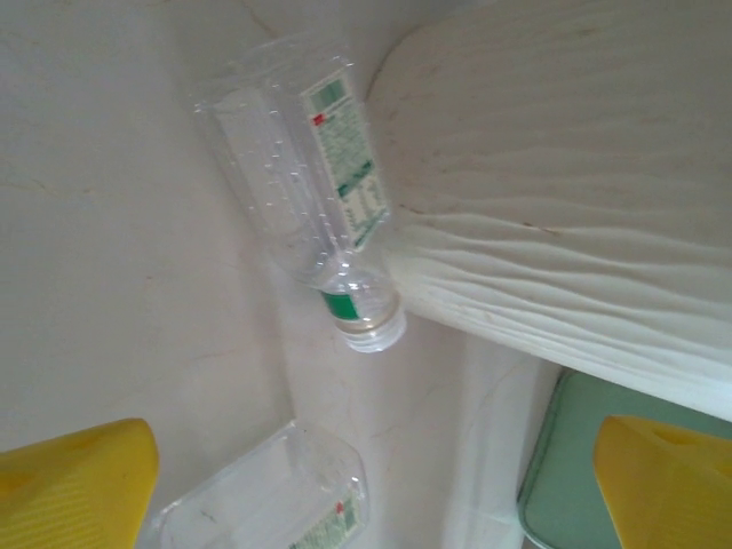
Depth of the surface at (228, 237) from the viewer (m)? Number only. 0.217
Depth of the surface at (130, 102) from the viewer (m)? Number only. 0.175
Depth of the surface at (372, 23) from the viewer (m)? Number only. 0.267
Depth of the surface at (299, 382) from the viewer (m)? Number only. 0.268
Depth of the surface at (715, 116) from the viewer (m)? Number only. 0.148
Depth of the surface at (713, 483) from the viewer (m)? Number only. 0.063
